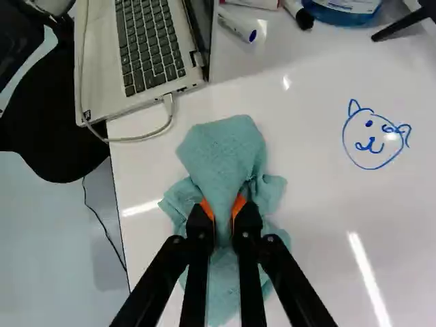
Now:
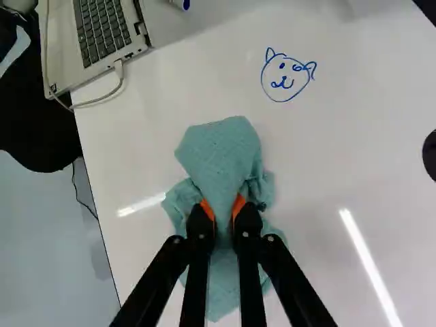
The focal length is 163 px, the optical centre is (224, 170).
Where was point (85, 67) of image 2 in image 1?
[127, 95]
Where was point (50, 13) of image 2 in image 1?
[89, 25]
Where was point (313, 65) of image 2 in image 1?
[407, 128]
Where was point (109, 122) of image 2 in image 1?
[151, 165]
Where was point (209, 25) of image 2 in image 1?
[278, 63]
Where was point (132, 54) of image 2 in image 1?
[185, 88]
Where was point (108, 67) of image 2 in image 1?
[155, 100]
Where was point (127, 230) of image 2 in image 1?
hidden
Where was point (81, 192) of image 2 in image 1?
[90, 196]
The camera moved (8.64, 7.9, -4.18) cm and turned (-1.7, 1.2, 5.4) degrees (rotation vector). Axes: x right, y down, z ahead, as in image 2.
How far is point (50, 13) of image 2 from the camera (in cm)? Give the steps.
Same point in image 1: (89, 25)
Lens distortion: too large to triangulate
Estimated depth ≈ 32.8 cm
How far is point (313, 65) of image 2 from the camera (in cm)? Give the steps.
Same point in image 1: (407, 128)
Lens distortion: too large to triangulate
Estimated depth ≈ 24.5 cm
